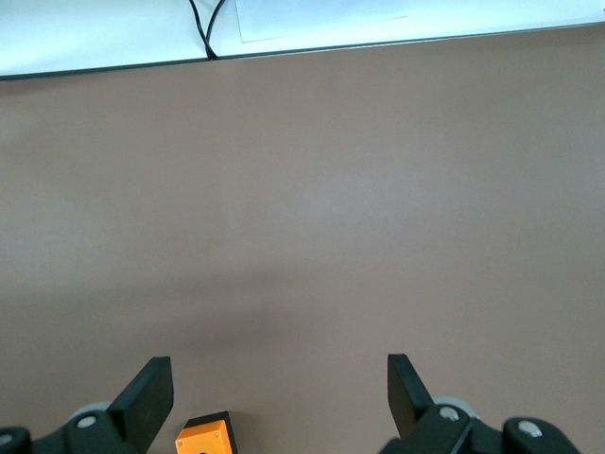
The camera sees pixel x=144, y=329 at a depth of 61.9 cm.
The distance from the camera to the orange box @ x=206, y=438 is 55.6 cm.
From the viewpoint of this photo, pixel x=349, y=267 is 61.9 cm away.
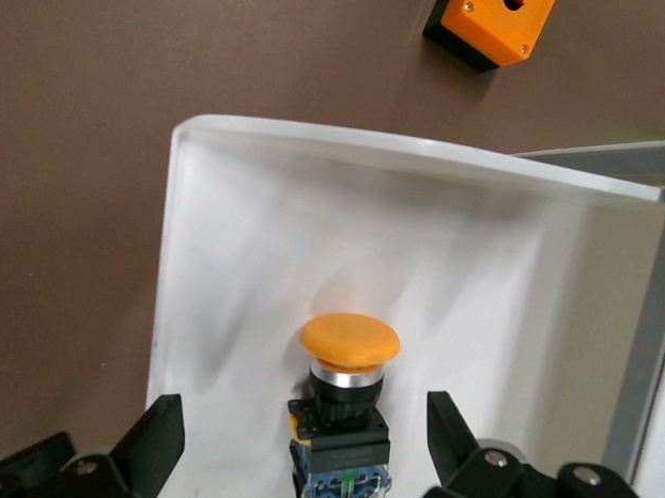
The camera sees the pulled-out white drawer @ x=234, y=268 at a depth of 17.4 cm.
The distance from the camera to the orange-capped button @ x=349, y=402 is 18.8 cm.
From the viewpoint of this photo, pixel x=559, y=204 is 18.7 cm away.
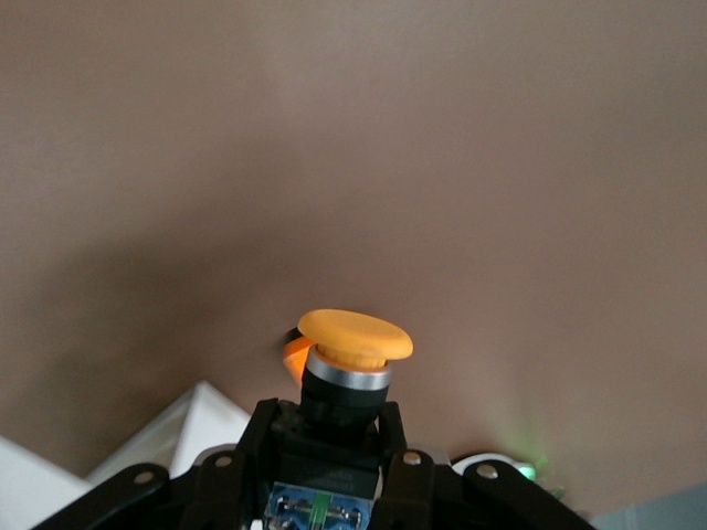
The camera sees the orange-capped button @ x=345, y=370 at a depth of 13.6 cm.
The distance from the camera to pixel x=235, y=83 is 45.7 cm.
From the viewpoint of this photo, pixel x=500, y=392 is 65.6 cm away.
